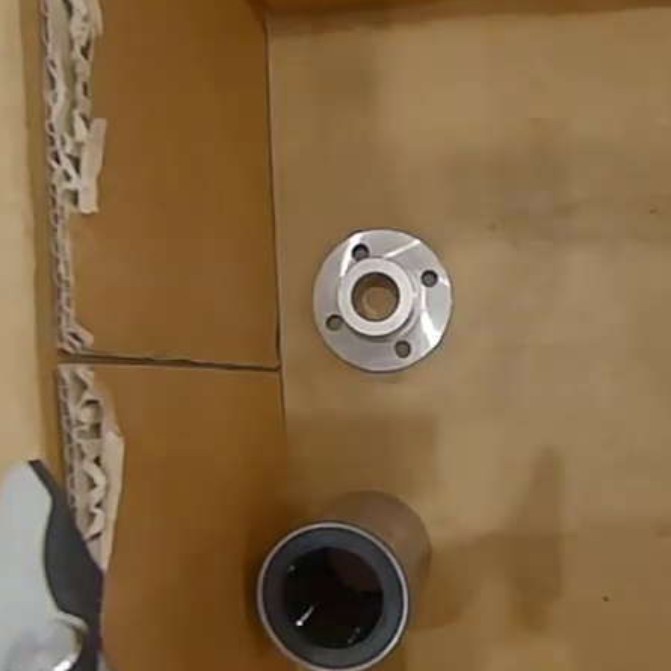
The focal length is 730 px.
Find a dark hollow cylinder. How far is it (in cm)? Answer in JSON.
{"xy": [336, 600], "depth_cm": 25.8}
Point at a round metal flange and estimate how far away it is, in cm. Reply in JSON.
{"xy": [380, 298], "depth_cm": 29.3}
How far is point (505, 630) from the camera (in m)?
0.299
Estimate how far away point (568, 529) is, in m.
0.293
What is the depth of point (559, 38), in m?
0.277
